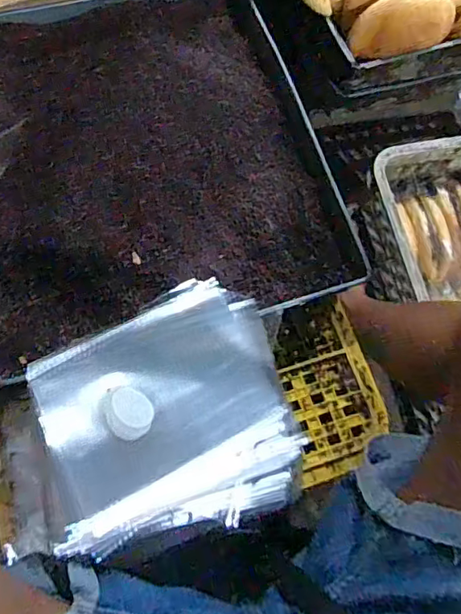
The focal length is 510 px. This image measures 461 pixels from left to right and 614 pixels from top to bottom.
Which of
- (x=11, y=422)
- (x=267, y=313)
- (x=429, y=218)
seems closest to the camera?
(x=11, y=422)

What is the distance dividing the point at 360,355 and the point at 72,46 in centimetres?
50.3

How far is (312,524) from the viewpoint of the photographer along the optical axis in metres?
0.50

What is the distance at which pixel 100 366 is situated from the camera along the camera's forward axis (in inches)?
19.20

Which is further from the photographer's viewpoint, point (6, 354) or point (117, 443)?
point (6, 354)

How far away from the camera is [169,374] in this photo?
50.6 cm

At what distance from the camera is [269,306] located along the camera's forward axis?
60.2cm

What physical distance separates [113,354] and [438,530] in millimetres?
290

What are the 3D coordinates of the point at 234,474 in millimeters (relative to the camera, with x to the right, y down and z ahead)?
(-1, 142, 500)

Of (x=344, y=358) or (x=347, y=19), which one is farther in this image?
(x=347, y=19)

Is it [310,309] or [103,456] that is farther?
[310,309]

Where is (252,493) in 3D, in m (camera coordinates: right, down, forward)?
(0.014, 0.156, 0.499)

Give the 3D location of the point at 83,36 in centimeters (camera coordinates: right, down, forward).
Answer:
(-18.4, -33.9, 56.9)

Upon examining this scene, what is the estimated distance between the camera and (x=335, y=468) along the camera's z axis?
589 millimetres

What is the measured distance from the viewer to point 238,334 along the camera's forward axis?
52.4 cm

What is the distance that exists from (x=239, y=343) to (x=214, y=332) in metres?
0.03

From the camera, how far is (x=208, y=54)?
0.61m

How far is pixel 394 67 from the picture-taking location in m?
0.76

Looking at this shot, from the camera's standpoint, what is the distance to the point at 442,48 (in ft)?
2.50

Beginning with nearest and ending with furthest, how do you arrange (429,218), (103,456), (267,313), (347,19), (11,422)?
(103,456) < (11,422) < (267,313) < (347,19) < (429,218)

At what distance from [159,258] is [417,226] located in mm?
453

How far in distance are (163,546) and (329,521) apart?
14.3 cm

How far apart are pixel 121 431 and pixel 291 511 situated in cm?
16.1
